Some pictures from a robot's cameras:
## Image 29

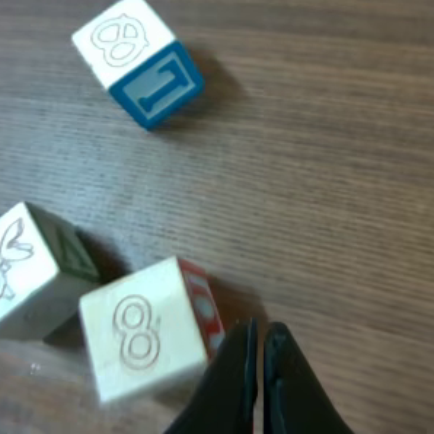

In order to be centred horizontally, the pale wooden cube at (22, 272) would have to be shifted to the right.
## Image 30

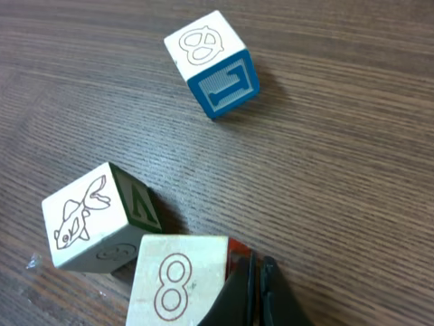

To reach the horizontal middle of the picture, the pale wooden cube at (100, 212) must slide right.
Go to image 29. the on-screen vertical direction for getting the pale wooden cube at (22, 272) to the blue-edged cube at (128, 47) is up
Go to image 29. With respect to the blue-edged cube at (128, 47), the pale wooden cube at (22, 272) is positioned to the left in the frame.
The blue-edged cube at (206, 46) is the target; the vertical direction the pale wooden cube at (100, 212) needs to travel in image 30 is up.
